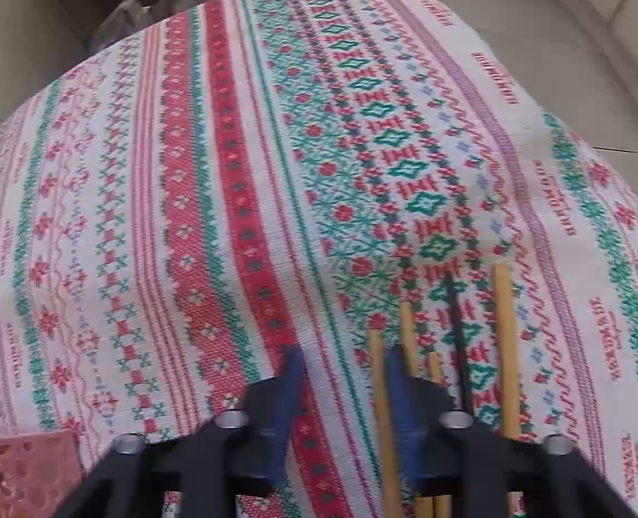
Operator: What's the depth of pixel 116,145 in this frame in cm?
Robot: 15.8
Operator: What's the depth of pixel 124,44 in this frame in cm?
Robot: 18.9
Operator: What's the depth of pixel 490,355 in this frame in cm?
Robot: 11.4
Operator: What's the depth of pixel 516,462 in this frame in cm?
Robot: 6.0
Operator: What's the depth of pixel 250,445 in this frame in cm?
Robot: 7.3
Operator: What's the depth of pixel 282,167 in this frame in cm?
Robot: 13.8
